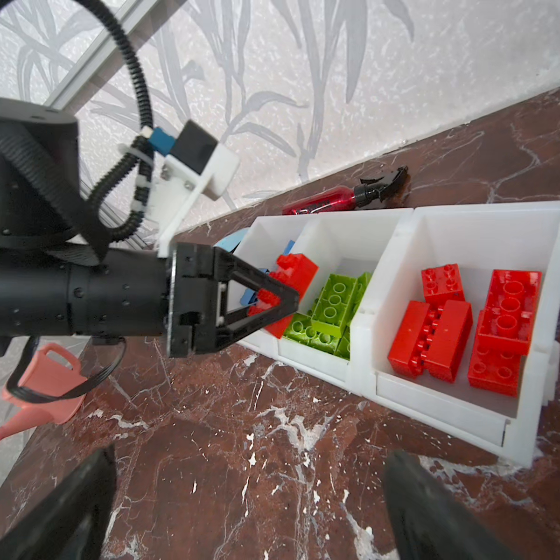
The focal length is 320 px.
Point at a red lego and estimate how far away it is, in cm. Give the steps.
Position in the image: (441, 278)
Endpoints: (438, 266), (445, 301)
Size in the image = sqrt((445 - 438)**2 + (301 - 266)**2) = 36 px
Physical size ~ 3.3 cm
Distance from the camera = focal length * physical size / size in the image = 320 * 3.3 / 36 = 29.3 cm
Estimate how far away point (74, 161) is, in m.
0.168
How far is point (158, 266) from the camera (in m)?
0.209
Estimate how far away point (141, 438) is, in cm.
47.6
